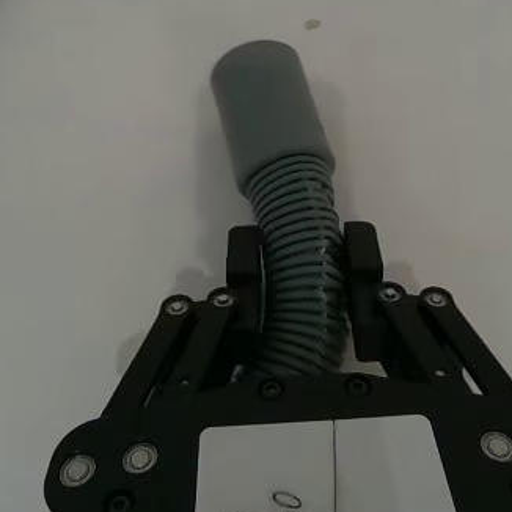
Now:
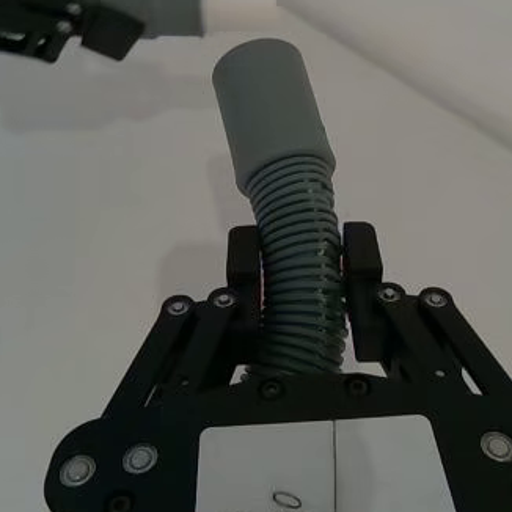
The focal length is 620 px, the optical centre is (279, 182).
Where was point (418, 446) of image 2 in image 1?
on the gripper
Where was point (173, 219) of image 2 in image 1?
[61, 0]
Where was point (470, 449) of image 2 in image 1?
on the gripper
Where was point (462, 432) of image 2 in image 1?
on the gripper
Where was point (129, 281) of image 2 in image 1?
[25, 89]
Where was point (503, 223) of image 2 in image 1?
out of view
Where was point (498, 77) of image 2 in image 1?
out of view
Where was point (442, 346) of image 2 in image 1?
on the gripper
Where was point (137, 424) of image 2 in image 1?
on the gripper
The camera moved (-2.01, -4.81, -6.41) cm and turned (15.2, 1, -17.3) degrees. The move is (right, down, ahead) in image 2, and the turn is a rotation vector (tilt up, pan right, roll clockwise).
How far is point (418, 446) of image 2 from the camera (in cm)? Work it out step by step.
In image 1: it moves with the camera, so can't triangulate
Depth by eye ≈ 10.5 cm
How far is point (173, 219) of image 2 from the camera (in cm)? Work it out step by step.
In image 1: (61, 0)
Lens distortion: small
With the camera's turn undone = (61, 0) rotated by (-15.2, -1, 17.3) degrees = (98, 112)
Disparity in y = 112 − 219 = -107 px
Pixels from centre = 112 − 182 = -70 px
Depth = (focal length × move down − pixels from centre × move ahead) ÷ disparity = (620 × (-4.81) − (-70) × (-6.41)) ÷ (-107) = (-2982.2 − 448.7) ÷ (-107) = -3430.9 ÷ (-107) = 32.1 cm
